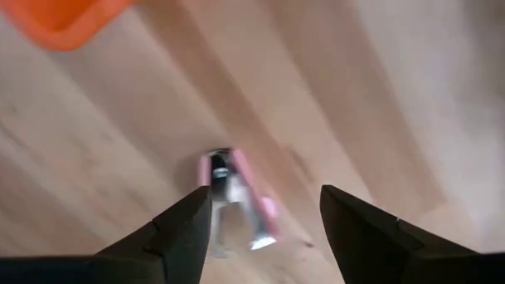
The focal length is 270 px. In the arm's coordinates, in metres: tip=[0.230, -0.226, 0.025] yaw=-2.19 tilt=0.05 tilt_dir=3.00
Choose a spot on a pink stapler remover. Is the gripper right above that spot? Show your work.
Pink stapler remover: at (239, 199)
Where the gripper would land: (263, 161)
Gap right in the image ~ -0.012 m
Gap up in the image ~ -0.016 m
Image right, in the arm's axes = (cos(yaw), sin(yaw)) = (cos(-2.19), sin(-2.19)) = (-0.580, -0.814)
Image up, in the arm's axes = (-sin(yaw), cos(yaw)) = (0.814, -0.580)
Move = gap right * image right + gap up * image up = -0.012 * (-0.580, -0.814) + (-0.016) * (0.814, -0.580) = (-0.006, 0.019) m
Goal = tip + move = (0.230, -0.226) + (-0.006, 0.019) = (0.224, -0.207) m
Length of the move = sqrt((-0.006)**2 + 0.019**2) = 0.01992 m
Lined up (within 0.02 m)? 0.01992 < 0.02, so yes
